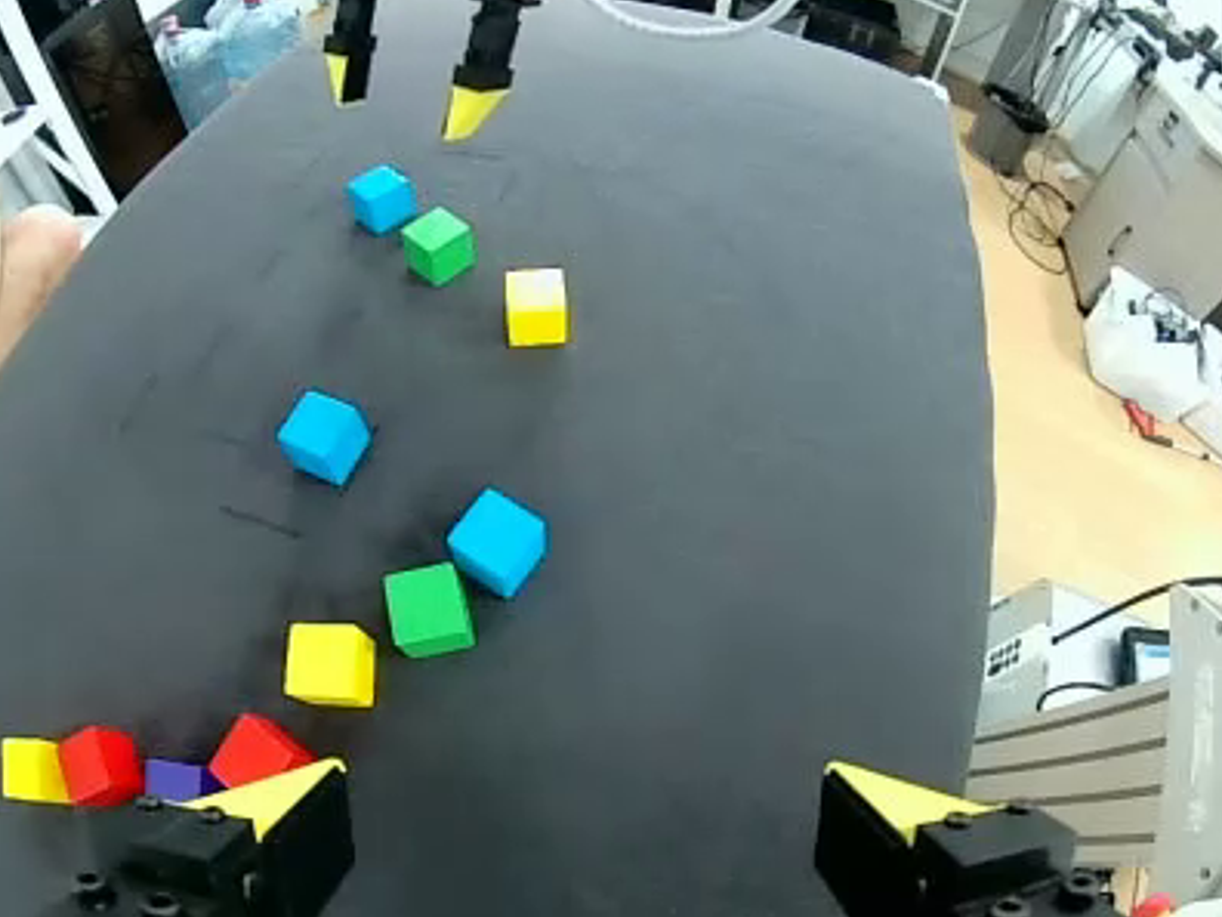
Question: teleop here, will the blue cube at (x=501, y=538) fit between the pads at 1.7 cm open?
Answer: No.

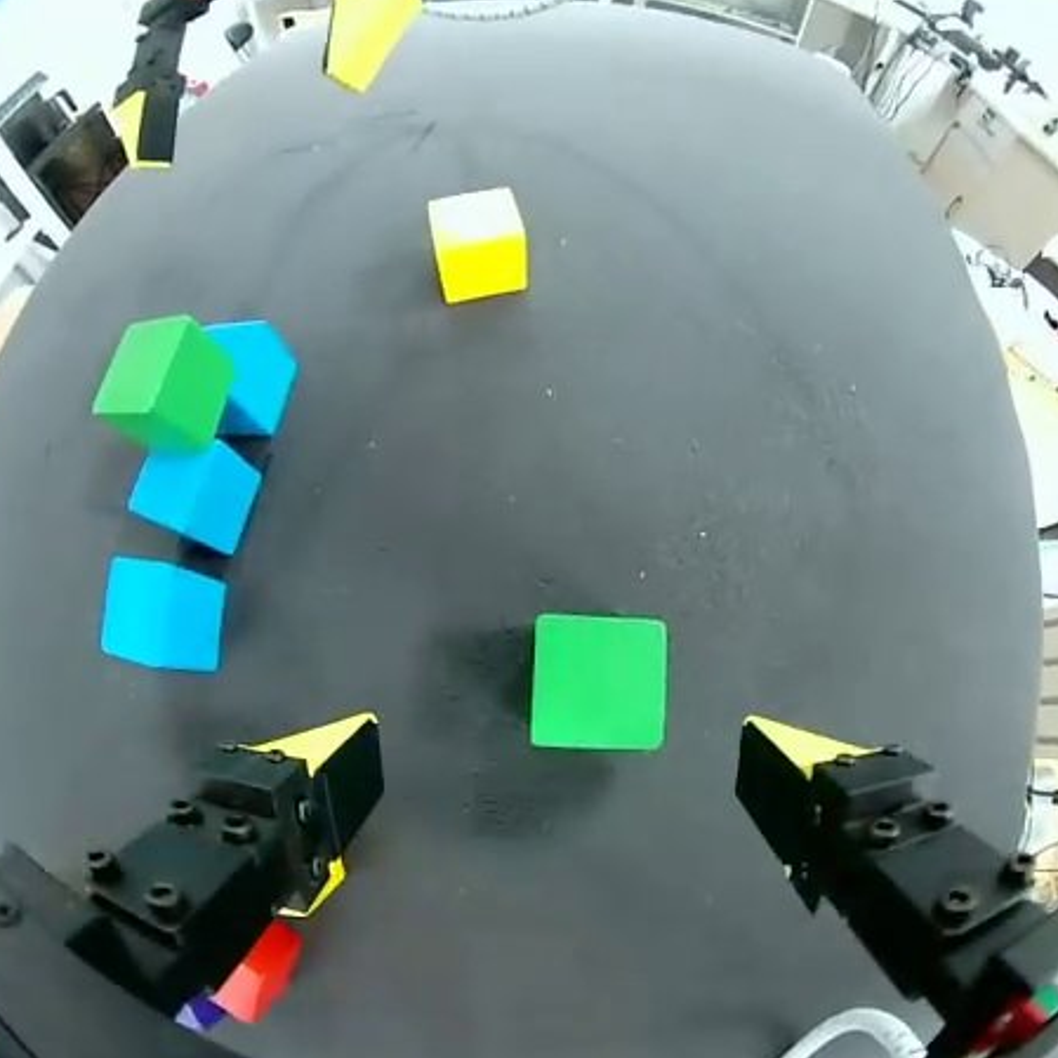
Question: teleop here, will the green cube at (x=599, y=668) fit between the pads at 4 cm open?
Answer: Yes.

